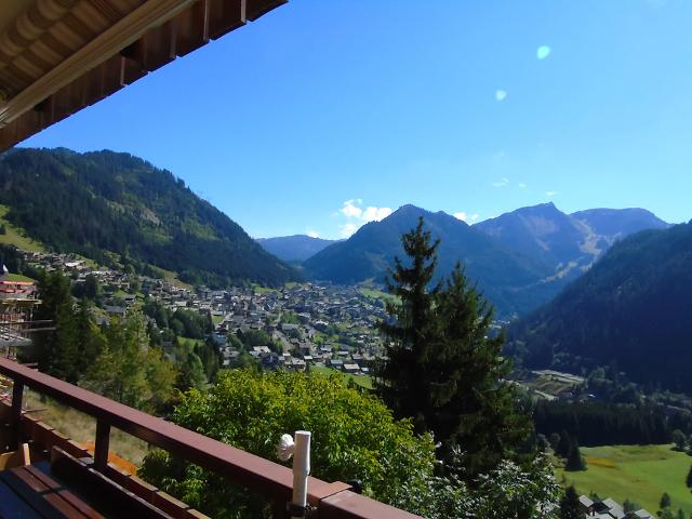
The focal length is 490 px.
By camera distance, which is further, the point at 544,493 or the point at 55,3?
the point at 544,493

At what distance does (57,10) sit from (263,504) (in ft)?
24.5

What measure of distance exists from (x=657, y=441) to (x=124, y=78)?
94.0 metres

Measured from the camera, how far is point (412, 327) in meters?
15.5

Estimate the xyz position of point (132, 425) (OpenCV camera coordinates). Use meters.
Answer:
(-0.82, 0.64, 1.88)

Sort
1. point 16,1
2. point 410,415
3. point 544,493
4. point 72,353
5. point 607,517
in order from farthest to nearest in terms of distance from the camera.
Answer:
1. point 607,517
2. point 72,353
3. point 410,415
4. point 544,493
5. point 16,1

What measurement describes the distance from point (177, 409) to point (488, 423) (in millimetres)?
9729

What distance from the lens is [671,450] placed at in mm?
74188

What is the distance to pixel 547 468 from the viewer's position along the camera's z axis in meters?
7.77

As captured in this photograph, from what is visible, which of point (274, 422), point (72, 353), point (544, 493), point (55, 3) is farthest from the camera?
point (72, 353)

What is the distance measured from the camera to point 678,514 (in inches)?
2040

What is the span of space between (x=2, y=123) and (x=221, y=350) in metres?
74.8

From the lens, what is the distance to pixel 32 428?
9.93ft

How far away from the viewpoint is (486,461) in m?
14.1

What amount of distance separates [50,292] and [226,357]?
46.0 metres

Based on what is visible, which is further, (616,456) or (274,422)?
(616,456)

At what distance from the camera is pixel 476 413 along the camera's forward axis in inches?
580

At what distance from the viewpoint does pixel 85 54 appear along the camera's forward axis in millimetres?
2105

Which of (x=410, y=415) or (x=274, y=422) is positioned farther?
(x=410, y=415)

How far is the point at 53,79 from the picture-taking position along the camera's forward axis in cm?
241

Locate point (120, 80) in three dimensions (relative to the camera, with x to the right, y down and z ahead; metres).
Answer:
(-1.04, -0.83, 2.27)

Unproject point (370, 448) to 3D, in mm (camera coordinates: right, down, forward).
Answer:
(436, 3381, 8781)

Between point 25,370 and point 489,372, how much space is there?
48.0ft
